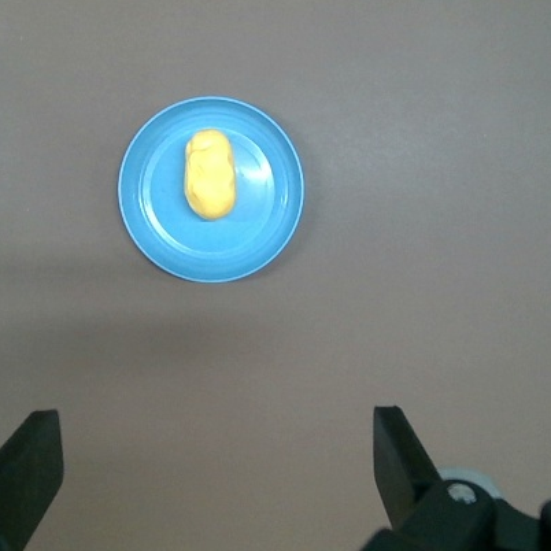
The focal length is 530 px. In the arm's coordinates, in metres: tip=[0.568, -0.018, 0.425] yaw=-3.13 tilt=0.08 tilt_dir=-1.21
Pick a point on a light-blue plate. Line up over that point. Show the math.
Light-blue plate: at (196, 248)
Going straight down, the gripper lands at: (250, 265)
Gap right in the image ≈ -0.059 m
Gap up in the image ≈ 0.018 m
Image right, in the arm's axes = (cos(yaw), sin(yaw)) = (cos(-3.13), sin(-3.13)) = (-1.000, -0.012)
Image up, in the arm's axes = (-sin(yaw), cos(yaw)) = (0.012, -1.000)
Move = gap right × image right + gap up × image up = -0.059 × (-1.000, -0.012) + 0.018 × (0.012, -1.000) = (0.059, -0.017) m
New position = tip + move = (0.568, -0.018) + (0.059, -0.017) = (0.627, -0.035) m
Length of the move = √(0.059² + (-0.017)²) = 0.061 m
Already lined up (within 0.02 m)? 0.061 ≥ 0.02, so no
